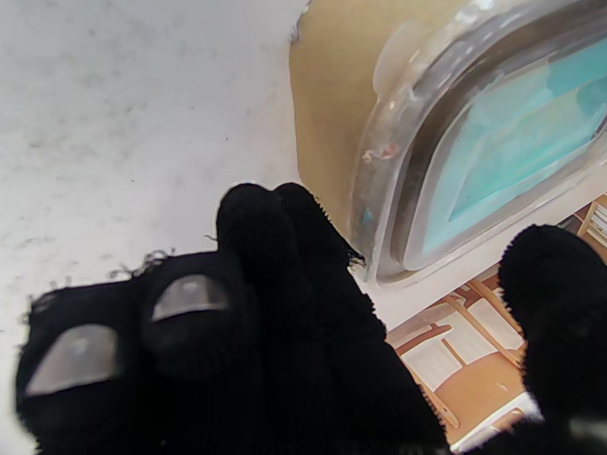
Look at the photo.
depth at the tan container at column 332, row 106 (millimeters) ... 119
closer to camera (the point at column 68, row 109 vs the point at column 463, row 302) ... point at column 68, row 109
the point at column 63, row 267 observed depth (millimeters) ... 146
